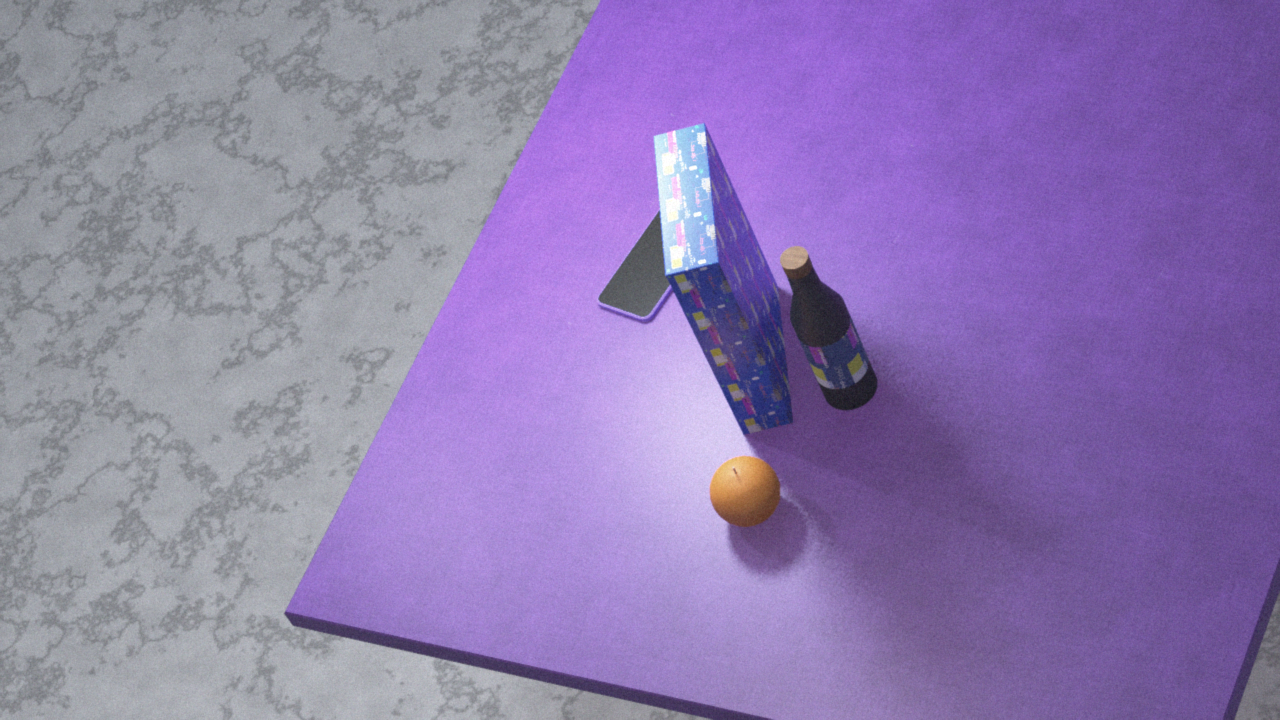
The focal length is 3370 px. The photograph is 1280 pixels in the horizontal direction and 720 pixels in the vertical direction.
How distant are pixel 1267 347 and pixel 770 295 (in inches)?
21.39

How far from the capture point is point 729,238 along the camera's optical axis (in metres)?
3.501

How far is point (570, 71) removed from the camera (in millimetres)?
4037

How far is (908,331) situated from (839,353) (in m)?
0.142

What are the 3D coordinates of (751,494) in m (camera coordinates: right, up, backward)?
(0.116, -0.140, -3.504)

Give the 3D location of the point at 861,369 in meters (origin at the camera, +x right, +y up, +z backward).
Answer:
(0.235, -0.010, -3.569)

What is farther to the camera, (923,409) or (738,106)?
(738,106)

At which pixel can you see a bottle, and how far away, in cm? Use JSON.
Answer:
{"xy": [827, 335], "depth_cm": 350.5}

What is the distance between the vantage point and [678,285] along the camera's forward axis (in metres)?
3.427

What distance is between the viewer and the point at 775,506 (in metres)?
3.527

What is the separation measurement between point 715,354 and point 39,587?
1846 mm

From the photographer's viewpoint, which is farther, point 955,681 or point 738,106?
point 738,106

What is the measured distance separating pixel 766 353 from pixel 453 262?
168.6cm

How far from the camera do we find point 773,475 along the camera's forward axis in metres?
3.524

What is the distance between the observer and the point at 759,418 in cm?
360.8

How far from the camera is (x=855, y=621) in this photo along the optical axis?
3.443 m

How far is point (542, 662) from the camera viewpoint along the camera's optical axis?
3.532 m

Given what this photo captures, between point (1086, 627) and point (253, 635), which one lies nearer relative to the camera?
point (1086, 627)
